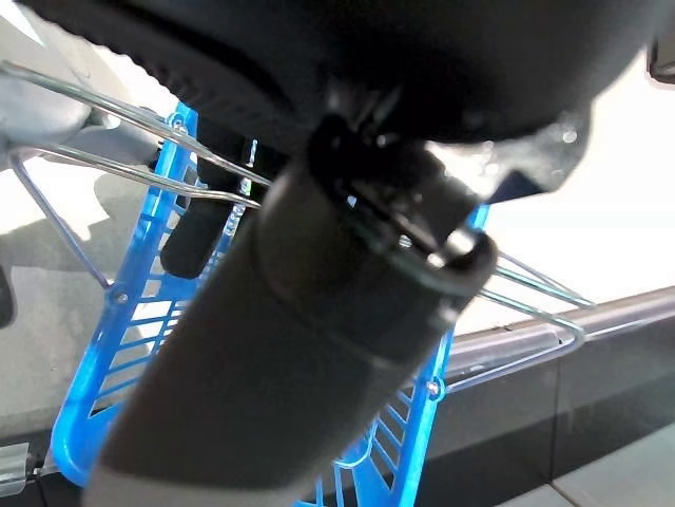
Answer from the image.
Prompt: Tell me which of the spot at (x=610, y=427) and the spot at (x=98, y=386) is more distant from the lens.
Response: the spot at (x=610, y=427)

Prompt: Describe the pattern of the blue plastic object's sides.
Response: Slatted, with open gaps

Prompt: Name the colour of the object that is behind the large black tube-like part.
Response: Blue

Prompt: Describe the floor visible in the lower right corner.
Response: Grey tiled floor

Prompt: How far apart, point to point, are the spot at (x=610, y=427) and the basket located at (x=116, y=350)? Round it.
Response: 0.92 m

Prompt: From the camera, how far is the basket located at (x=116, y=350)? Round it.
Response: 0.22 m

